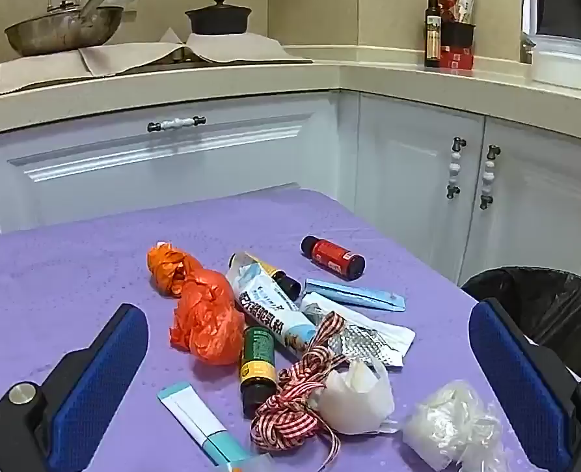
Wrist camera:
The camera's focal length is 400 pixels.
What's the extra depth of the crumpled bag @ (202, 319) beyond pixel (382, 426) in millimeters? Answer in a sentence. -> The crumpled bag @ (202, 319) is more remote from the camera than pixel (382, 426) by 45 mm.
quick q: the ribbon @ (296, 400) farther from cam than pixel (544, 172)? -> no
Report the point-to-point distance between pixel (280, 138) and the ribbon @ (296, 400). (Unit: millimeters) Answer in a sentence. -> The actual distance between pixel (280, 138) and the ribbon @ (296, 400) is close to 753 mm.
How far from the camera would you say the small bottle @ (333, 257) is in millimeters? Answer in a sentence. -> The small bottle @ (333, 257) is at a depth of 383 mm.
